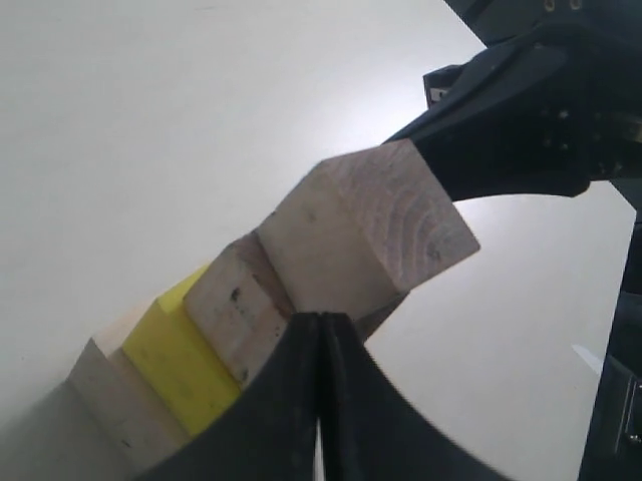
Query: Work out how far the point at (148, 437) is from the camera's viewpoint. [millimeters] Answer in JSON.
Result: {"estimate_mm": 230}
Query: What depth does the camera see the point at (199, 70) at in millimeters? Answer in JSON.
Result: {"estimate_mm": 440}
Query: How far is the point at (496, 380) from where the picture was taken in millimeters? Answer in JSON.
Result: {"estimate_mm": 449}
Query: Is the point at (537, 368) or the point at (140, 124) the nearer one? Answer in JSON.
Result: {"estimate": "point at (140, 124)"}
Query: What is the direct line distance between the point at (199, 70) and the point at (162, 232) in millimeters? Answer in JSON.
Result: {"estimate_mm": 170}
